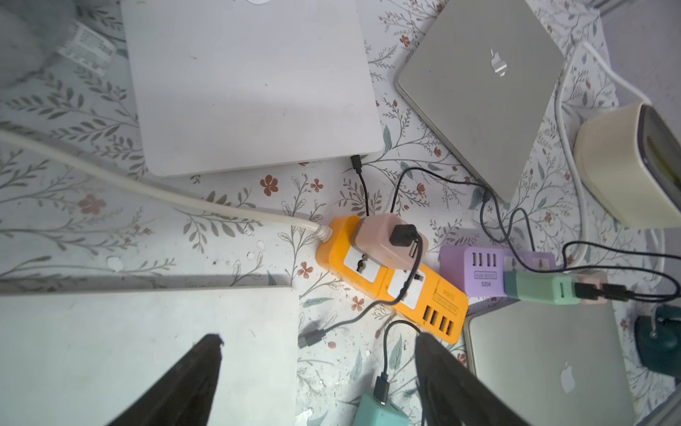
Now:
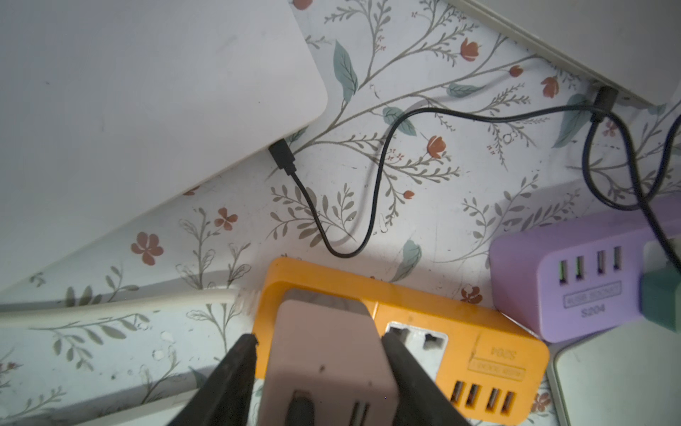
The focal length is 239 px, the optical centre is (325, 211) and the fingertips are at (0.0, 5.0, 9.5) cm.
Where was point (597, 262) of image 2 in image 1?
[487, 259]
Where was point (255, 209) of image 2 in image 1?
[332, 186]
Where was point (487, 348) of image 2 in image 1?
[442, 289]
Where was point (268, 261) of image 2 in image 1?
[332, 217]
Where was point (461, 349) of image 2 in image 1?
[431, 285]
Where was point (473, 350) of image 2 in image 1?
[436, 288]
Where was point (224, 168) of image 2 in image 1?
[331, 156]
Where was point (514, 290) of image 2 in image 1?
[452, 271]
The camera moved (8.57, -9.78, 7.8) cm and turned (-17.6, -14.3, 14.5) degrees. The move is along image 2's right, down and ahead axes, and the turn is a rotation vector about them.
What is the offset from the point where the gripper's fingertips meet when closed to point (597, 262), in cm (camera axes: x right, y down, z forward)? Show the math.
Same point in image 1: (487, 259)
Lens distortion: small
With the camera's turn undone = (487, 259) rotated by (17.6, 14.3, -14.5) degrees = (597, 126)
Disparity in y = 126 - 262 = -136 px
Pixels from centre = 126 - 211 = -85 px
Depth = (focal length × move down - pixels from centre × move ahead) / disparity = (239 × (-9.78) - (-85) × 7.8) / (-136) = (-2337.42 - (-663)) / (-136) = -1674.42 / (-136) = 12.3 cm
Right of the camera ≈ 14.2 cm
Down from the camera ≈ 2.5 cm
From the fingertips = (right, down, depth) - fingertips = (14.2, 2.5, 12.3) - (0.0, 5.0, 9.5) = (14.2, -2.5, 2.8) cm
Between the fingers? no
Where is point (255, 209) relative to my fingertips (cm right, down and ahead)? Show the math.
Same point in image 1: (332, 186)
Lens distortion: small
With the camera's turn undone = (332, 186) rotated by (17.6, 14.3, -14.5) degrees = (379, 95)
Disparity in x = 379 - 255 = 124 px
Pixels from centre = 379 - 325 = 54 px
Depth = (focal length × move right - pixels from centre × move ahead) / disparity = (239 × 8.57 - 54 × 7.8) / 124 = (2048.23 - 421.2) / 124 = 1627.03 / 124 = 13.1 cm
Right of the camera = (x - centre x) × depth / focal length = (255 - 325) × 13.1 / 239 = -3.8 cm
Down from the camera = (y - centre y) × depth / focal length = (209 - 211) × 13.1 / 239 = -0.1 cm
From the fingertips = (right, down, depth) - fingertips = (-3.8, -0.1, 13.1) - (0.0, 5.0, 9.5) = (-3.8, -5.1, 3.6) cm
Between the fingers? no
